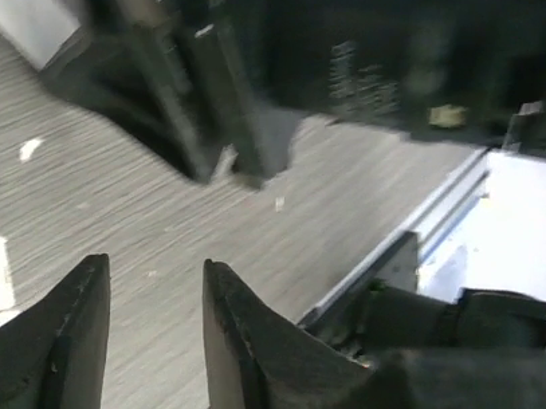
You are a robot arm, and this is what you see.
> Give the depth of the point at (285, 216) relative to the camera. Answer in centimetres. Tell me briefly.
Depth: 38.0 cm.
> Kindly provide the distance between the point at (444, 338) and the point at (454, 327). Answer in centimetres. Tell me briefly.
Somewhere around 1.0 cm.
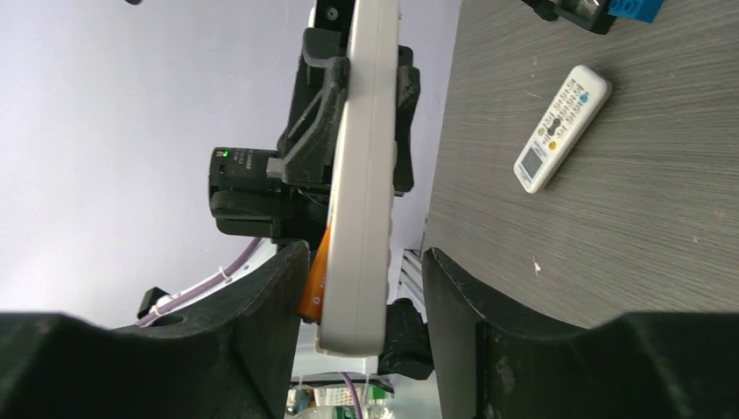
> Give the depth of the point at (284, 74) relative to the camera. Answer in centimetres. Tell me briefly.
Depth: 68.6 cm.
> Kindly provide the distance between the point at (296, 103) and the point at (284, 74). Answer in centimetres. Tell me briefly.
Somewhere around 51.2 cm.
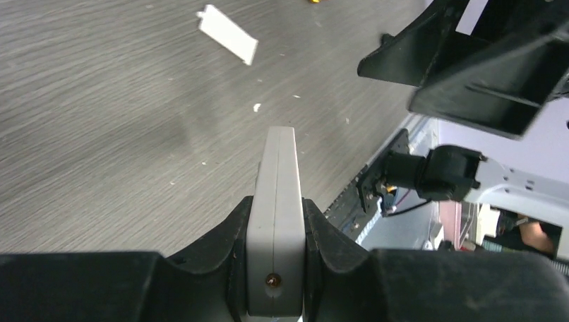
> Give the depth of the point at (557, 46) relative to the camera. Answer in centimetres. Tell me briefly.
Depth: 17.5 cm.
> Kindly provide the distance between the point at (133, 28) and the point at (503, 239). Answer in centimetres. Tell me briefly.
Somewhere around 165.0 cm.
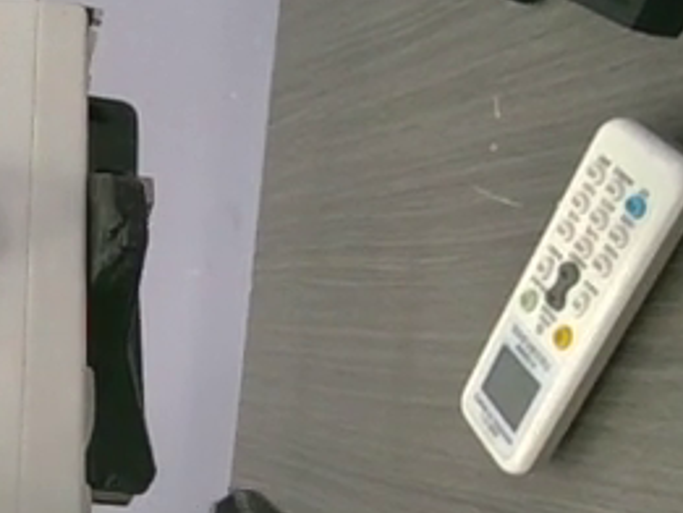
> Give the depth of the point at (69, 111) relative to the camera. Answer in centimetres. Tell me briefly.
Depth: 17.9 cm.
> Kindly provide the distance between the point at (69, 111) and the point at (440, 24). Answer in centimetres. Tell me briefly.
Somewhere around 42.2 cm.
